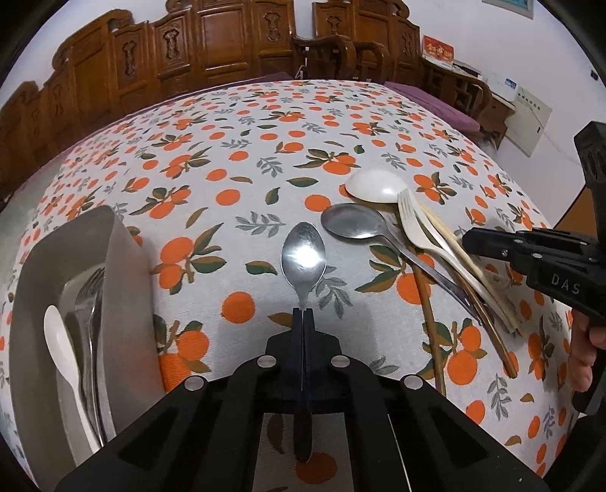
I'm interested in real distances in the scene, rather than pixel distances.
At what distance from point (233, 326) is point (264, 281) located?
36 mm

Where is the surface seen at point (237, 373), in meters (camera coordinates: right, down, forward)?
(-0.022, 0.040, 0.071)

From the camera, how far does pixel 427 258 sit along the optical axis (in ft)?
0.53

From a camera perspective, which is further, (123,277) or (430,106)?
(430,106)

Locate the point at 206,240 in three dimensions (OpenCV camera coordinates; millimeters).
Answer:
(-72, -13, 164)

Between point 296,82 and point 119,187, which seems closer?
point 119,187

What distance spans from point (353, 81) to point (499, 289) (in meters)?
0.60

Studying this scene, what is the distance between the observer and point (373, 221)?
170 millimetres

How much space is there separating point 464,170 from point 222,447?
364mm

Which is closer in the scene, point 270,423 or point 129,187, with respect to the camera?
point 270,423

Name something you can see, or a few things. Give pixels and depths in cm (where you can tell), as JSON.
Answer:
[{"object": "large steel spoon", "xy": [354, 225], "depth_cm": 17.1}, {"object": "metal tray", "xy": [125, 303], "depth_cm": 9.6}, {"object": "white spoon", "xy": [61, 341]}, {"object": "metal fork", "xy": [91, 303]}, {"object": "worktop", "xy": [246, 167], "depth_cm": 21.8}, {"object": "small steel spoon", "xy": [304, 257], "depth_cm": 15.2}]

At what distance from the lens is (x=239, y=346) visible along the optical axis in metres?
0.12

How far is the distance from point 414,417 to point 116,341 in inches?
4.74

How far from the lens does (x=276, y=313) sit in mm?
136

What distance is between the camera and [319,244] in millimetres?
157

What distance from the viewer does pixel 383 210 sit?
0.19m

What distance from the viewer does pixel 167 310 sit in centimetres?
13.1

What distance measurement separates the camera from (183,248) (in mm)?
160
